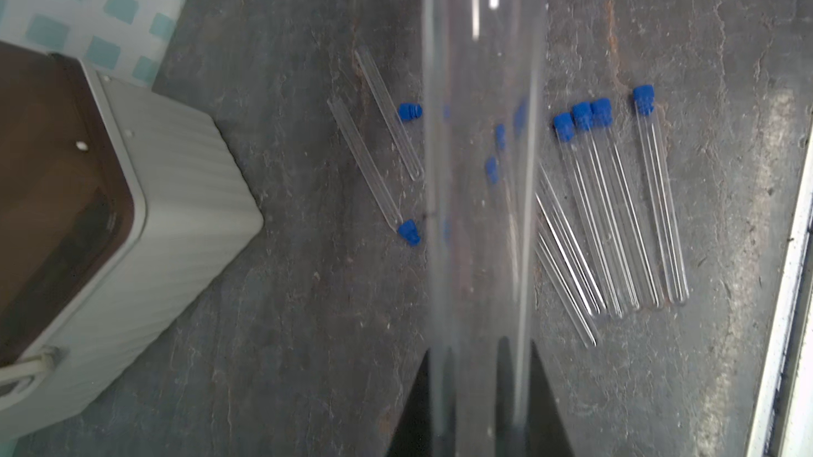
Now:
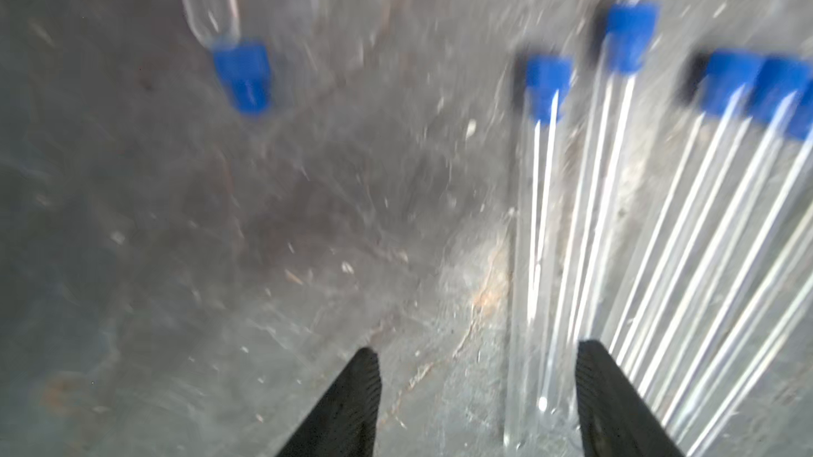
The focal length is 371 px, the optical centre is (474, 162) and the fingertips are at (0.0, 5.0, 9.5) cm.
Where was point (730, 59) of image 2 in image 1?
[556, 119]
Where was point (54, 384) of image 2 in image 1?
[383, 417]
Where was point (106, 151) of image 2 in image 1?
[376, 291]
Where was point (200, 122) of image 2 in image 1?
[401, 260]
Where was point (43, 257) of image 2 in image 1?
[366, 350]
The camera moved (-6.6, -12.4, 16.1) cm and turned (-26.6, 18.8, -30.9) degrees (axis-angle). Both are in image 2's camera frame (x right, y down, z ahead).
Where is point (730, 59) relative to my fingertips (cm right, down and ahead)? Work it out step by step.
Match in image 1: (556, 119)
Lens distortion: small
Without the rotation = (556, 119) rotated by (26.6, -18.8, 30.9) degrees = (502, -44)
Shift in x = 502 - 730 = -228 px
Pixels from centre = 502 - 474 = 28 px
Depth = (focal length × move right - pixels from centre × move ahead) / shift = (371 × (-6.6) - 28 × 16.1) / (-228) = (-2448.6 - 450.8) / (-228) = -2899.4 / (-228) = 12.7 cm
Right of the camera ≈ 8.8 cm
Down from the camera ≈ -3.3 cm
From the fingertips = (right, down, depth) - fingertips = (8.8, -3.3, 12.7) - (0.0, 5.0, 9.5) = (8.8, -8.3, 3.2) cm
Would closing now pinch that exact spot? no
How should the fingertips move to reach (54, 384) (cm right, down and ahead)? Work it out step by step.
Match in image 1: (383, 417)
Lens distortion: small
Without the rotation = (383, 417) rotated by (26.6, -18.8, 30.9) degrees = (185, 131)
Shift in y = 131 - 384 = -253 px
Pixels from centre = 131 - 162 = -31 px
Depth = (focal length × move down - pixels from centre × move ahead) / shift = (371 × (-12.4) - (-31) × 16.1) / (-253) = (-4600.4 - (-499.1)) / (-253) = -4101.3 / (-253) = 16.2 cm
Right of the camera ≈ -18.4 cm
Down from the camera ≈ 9.1 cm
From the fingertips = (right, down, depth) - fingertips = (-18.4, 9.1, 16.2) - (0.0, 5.0, 9.5) = (-18.4, 4.1, 6.7) cm
Would closing now pinch that exact spot? no
